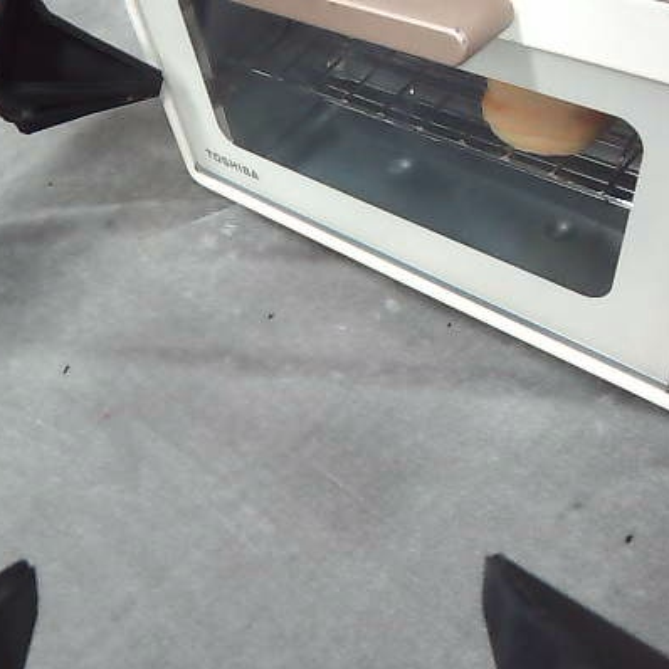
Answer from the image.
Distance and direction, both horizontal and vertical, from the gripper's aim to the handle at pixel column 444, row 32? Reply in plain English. Aligning the claw with the handle at pixel column 444, row 32 in the end effector's frame takes 5.5 cm right and 9.2 cm up.
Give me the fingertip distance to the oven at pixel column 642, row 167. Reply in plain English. The oven at pixel column 642, row 167 lies roughly 20.5 cm from the fingertips.
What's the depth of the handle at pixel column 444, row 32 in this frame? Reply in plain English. The handle at pixel column 444, row 32 lies at roughly 22.6 cm from the camera.
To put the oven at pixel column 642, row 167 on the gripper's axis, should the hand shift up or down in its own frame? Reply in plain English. To aim directly at the oven at pixel column 642, row 167, the end effector must shift, in its own frame, up.
